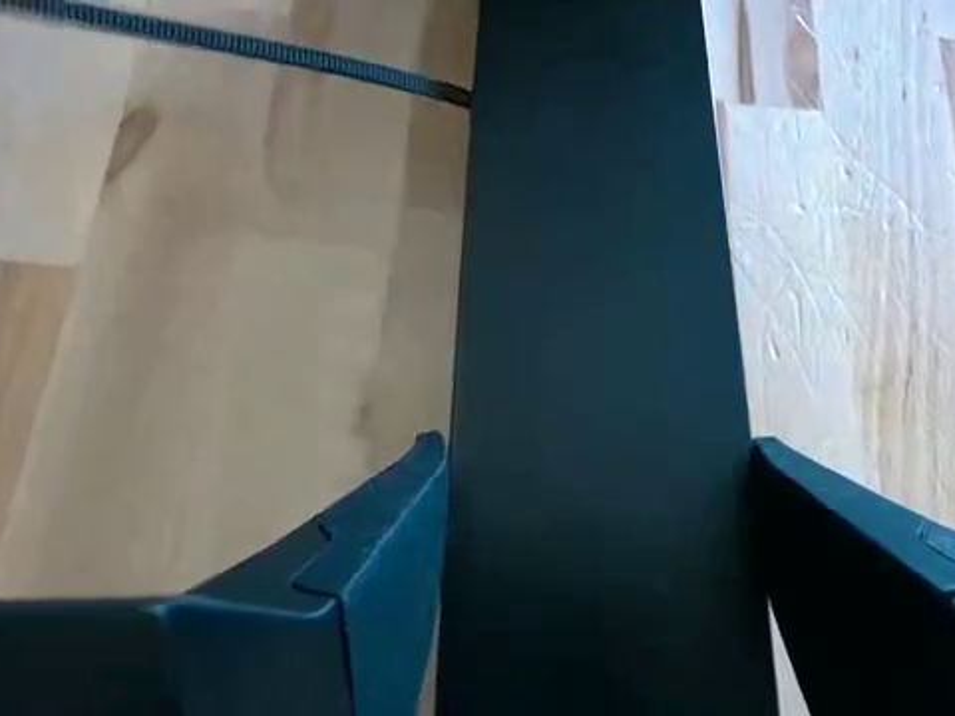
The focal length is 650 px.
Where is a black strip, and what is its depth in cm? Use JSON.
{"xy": [605, 617], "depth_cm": 8.6}
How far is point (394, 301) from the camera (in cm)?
18.4
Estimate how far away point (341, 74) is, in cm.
20.6
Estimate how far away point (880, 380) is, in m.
0.184
